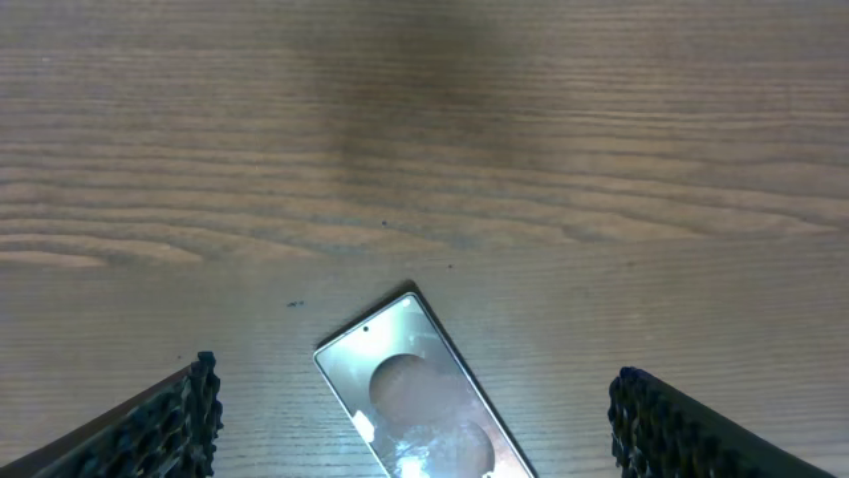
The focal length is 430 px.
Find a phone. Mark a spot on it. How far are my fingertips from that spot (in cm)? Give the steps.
Where the fingertips would meet: pixel (423, 392), depth: about 9.5 cm
Phone: pixel (429, 425), depth: about 27.6 cm
Forward = object depth - fingertip depth = 27.6 - 9.5 = 18.1 cm
Right of the fingertips: about 0.2 cm
Down from the fingertips: about 8.5 cm
Straight-line distance = sqrt(forward^2 + right^2 + down^2) = sqrt(18.1^2 + 0.2^2 + 8.5^2) = 20.0 cm
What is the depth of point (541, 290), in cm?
29.4
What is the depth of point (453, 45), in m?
0.298
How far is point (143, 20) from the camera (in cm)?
28.2
